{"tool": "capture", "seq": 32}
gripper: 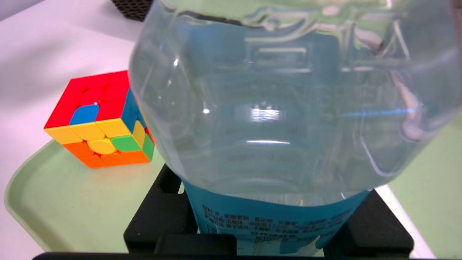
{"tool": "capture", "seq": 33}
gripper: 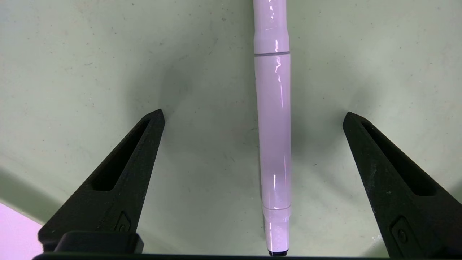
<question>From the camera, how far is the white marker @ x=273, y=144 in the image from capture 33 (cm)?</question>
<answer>11.0 centimeters, roughly.</answer>
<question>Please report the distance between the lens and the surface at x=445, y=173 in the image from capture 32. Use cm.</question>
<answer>It's 16.1 centimeters away.</answer>
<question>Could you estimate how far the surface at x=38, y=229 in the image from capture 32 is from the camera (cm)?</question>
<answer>That's 17.1 centimeters.</answer>
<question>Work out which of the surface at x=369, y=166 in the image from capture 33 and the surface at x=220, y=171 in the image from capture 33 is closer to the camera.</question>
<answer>The surface at x=369, y=166 in the image from capture 33 is nearer.</answer>
